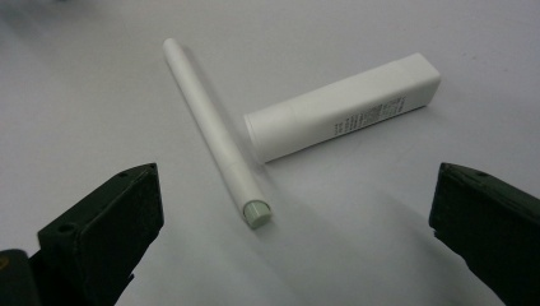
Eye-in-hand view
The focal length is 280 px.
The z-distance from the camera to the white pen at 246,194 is 118 millimeters.
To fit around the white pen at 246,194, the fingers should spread 11 millimeters.
